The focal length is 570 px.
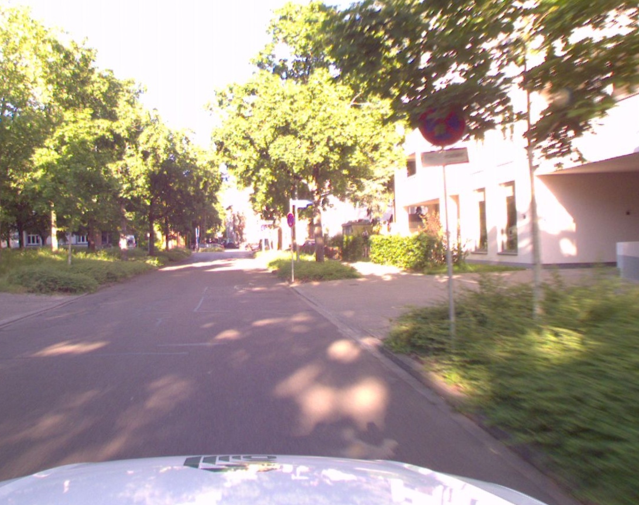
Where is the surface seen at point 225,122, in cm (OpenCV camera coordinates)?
(-387, -510, 2209)

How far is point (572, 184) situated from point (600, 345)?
65.6ft

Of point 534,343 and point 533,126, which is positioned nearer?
point 534,343

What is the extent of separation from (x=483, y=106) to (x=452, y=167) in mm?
25611

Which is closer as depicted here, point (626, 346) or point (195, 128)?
point (626, 346)

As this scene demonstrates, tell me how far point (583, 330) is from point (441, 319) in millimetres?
2165

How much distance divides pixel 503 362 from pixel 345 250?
34.2 metres

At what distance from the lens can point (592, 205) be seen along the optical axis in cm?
2347

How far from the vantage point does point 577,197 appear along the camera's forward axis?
2338 cm

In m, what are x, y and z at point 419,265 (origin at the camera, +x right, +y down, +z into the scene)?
(4.22, 0.55, 26.98)

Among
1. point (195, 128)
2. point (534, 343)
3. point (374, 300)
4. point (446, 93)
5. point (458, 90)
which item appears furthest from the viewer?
point (195, 128)

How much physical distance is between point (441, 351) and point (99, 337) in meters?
5.60

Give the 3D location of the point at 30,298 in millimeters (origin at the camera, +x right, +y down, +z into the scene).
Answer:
(-8580, 1345, 15591)

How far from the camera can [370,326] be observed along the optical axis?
34.0 ft

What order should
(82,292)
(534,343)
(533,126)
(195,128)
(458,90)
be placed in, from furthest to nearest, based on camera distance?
(195,128) > (82,292) > (533,126) > (458,90) > (534,343)

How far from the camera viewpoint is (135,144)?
1249 inches

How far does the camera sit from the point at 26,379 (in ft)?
20.2

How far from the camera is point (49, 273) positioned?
17683 mm

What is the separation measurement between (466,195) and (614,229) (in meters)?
7.49

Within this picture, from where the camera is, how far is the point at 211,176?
1900 inches

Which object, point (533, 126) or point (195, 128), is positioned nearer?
point (533, 126)

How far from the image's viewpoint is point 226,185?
4153cm

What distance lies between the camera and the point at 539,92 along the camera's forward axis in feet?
24.7
